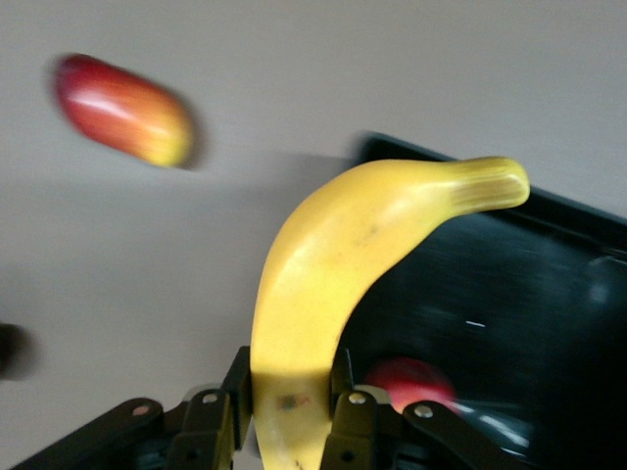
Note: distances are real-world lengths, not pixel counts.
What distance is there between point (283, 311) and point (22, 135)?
1.207ft

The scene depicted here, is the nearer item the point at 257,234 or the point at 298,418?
the point at 298,418

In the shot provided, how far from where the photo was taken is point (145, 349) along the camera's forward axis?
14.83 inches

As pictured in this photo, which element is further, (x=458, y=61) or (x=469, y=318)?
(x=469, y=318)

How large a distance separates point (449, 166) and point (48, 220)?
38.3cm

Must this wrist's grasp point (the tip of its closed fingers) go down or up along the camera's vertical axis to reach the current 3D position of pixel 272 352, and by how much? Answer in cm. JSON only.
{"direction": "up", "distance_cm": 2.2}

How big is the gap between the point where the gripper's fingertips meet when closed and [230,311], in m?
0.213

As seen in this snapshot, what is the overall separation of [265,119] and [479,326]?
0.888 feet

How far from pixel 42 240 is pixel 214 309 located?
0.181m

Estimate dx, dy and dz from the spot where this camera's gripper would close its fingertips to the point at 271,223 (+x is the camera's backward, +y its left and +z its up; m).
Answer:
(-0.186, 0.031, 0.076)

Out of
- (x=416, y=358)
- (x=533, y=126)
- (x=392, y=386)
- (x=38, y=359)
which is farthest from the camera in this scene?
(x=38, y=359)

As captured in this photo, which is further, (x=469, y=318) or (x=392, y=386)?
(x=469, y=318)

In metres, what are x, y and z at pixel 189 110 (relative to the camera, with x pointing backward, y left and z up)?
(-0.340, 0.114, 0.116)

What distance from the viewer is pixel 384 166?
0.434 ft

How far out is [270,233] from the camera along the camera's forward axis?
1.153ft

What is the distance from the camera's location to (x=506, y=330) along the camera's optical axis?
34.7 cm

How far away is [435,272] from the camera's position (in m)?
0.344

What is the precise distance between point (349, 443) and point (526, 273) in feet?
1.009

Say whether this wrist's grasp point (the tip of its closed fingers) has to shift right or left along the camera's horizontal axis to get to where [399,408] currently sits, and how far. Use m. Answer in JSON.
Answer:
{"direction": "right", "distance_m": 0.075}

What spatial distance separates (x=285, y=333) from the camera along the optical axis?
0.429 ft

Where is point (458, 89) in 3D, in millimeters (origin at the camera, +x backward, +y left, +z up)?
(-322, -122, 128)

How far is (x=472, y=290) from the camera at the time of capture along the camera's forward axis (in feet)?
1.128

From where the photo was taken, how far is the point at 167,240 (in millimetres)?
359

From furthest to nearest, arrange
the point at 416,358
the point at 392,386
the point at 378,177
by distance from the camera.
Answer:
the point at 416,358 → the point at 392,386 → the point at 378,177

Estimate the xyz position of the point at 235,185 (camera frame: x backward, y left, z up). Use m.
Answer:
(-0.347, 0.074, 0.049)

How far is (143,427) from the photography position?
10.3cm

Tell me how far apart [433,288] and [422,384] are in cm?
8.7
